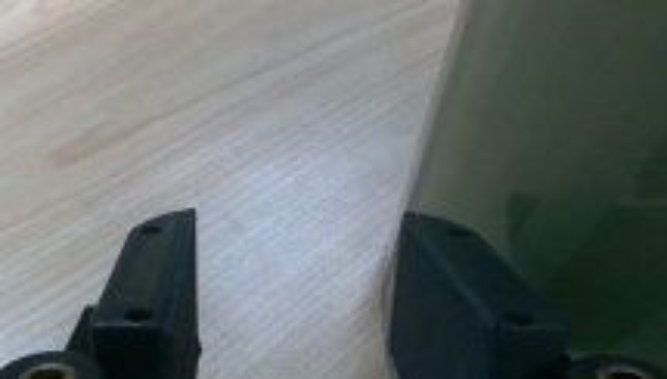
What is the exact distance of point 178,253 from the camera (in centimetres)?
9.2

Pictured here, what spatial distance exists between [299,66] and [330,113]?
0.069ft

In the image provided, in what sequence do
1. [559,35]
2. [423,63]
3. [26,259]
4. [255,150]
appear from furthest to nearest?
[423,63], [255,150], [26,259], [559,35]

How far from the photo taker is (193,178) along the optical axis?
18.4 cm

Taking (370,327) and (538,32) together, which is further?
(370,327)

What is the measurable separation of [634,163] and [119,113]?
5.48 inches

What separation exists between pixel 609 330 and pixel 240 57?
0.147 metres

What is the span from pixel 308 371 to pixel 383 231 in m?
0.046

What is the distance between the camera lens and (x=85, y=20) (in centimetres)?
21.3

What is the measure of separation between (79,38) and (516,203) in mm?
157

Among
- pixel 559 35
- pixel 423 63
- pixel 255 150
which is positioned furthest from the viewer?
pixel 423 63

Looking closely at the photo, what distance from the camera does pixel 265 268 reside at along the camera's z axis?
171 millimetres

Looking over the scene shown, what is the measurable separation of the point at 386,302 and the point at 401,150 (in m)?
0.052

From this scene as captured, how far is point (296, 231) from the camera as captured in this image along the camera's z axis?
0.180 m

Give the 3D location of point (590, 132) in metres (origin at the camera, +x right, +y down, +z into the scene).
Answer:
(0.037, -0.008, 0.105)

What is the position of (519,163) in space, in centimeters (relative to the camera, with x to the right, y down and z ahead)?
(3.0, -0.4, 11.8)

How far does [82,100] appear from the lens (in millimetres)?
193

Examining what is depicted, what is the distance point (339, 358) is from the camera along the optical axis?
0.160 meters

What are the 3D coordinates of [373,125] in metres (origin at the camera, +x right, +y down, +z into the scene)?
(0.011, -0.019, 0.207)

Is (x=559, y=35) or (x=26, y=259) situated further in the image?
(x=26, y=259)

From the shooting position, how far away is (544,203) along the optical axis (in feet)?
0.367

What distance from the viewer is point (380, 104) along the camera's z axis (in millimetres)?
213

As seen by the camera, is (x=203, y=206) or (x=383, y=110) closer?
(x=203, y=206)
